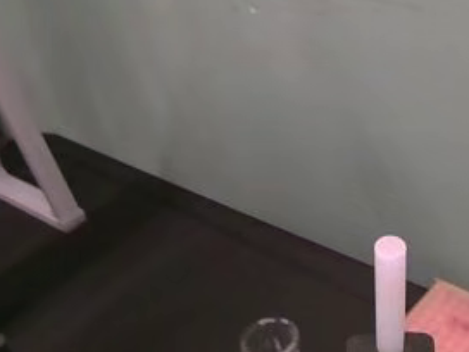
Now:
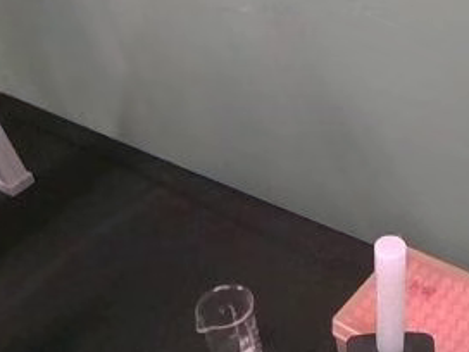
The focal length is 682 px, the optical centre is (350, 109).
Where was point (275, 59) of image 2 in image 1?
[315, 102]
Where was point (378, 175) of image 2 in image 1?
[416, 216]
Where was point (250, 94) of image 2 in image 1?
[291, 136]
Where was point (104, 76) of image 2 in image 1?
[149, 119]
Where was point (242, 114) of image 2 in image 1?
[282, 156]
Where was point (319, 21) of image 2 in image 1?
[359, 65]
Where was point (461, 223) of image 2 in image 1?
out of view
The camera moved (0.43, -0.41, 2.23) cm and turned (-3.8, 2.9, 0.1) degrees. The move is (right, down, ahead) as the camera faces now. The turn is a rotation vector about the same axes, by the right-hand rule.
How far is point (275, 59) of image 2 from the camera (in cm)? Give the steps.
In image 1: (315, 102)
Lens distortion: small
Corrected for the turn = (315, 102) rotated by (3.8, -2.9, -0.1) degrees = (280, 57)
Shift in x = 280 - 275 = 5 px, too small to triangulate
Depth by eye ~ 94.8 cm
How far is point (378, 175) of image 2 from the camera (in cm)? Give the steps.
In image 1: (416, 216)
Lens distortion: small
Corrected for the turn = (416, 216) rotated by (3.8, -2.9, -0.1) degrees = (381, 170)
Shift in y = 170 - 175 = -5 px, too small to triangulate
Depth by eye ~ 95.1 cm
